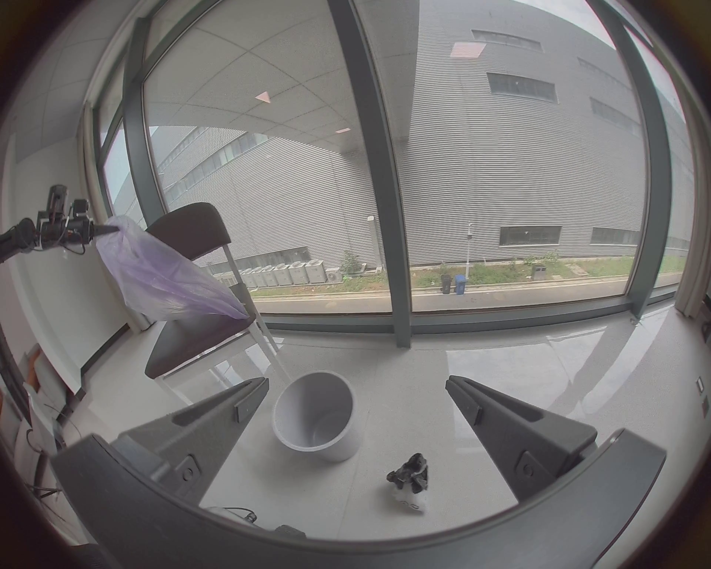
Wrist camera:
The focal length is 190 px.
**Question:** Along the viewing direction, how far away is the point at <506, 375>? Use cm. Use a full sentence.
**Answer:** The point at <506, 375> is at a depth of 56.1 cm.

**Question:** Which sits further from the lens, the point at <441, 324> or the point at <486, 257>? Use a full sentence.
**Answer:** Looking at the point at <486, 257> and the point at <441, 324>, the one further back is the point at <441, 324>.

**Question:** is the point at <521, 263> more distant from the lens than the point at <465, 427>
Write 1 for yes and 0 for no.
**Answer:** 1

**Question:** What distance separates the point at <224, 153> from the camera? Use cm. Use a full sentence.
**Answer:** The distance from the camera to the point at <224, 153> is 71.1 cm.

**Question:** How far does the camera sit from the point at <405, 222>? Use cm. Use a full sentence.
**Answer:** The point at <405, 222> lies at roughly 69.7 cm from the camera.

**Question:** What distance separates the point at <486, 257> from the point at <506, 375>? Use cm. Reply in plain English.
**Answer:** Straight-line distance, the point at <486, 257> to the point at <506, 375>: 46.9 cm.

